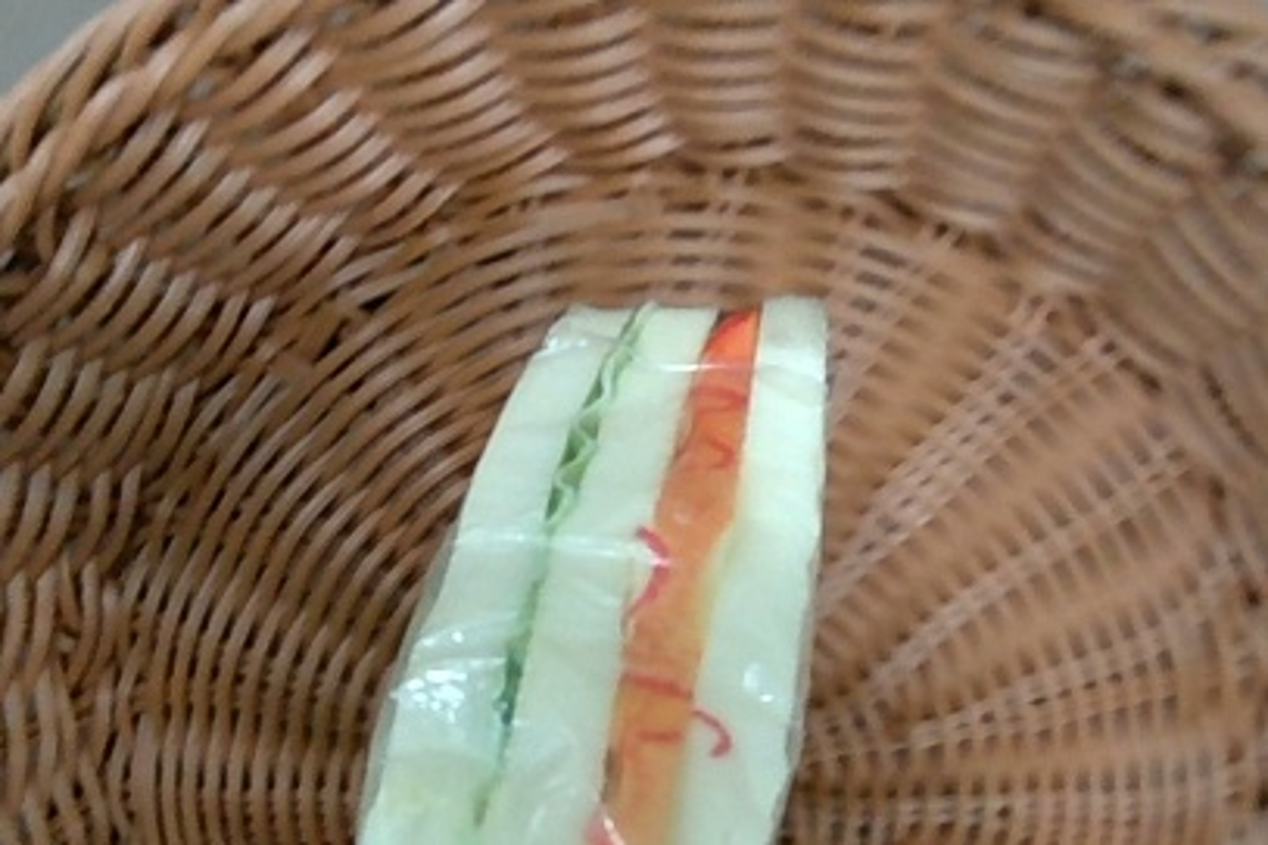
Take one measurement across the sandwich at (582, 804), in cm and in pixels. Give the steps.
Real span ≈ 4.9 cm
Edge pixels: (369, 762), (772, 843)
Apparent span = sqrt((772 - 369)^2 + (843 - 762)^2) = 411 px
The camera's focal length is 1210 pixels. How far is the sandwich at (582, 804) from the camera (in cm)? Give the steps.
Distance from the camera = focal length * real span / apparent span = 1210 * 4.9 / 411 = 14.4 cm
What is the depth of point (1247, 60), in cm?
16.5
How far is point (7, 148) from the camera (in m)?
0.17
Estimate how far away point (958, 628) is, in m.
0.22
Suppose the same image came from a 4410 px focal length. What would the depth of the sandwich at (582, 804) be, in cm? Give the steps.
Distance from the camera = focal length * real span / apparent span = 4410 * 4.9 / 411 = 52.6 cm
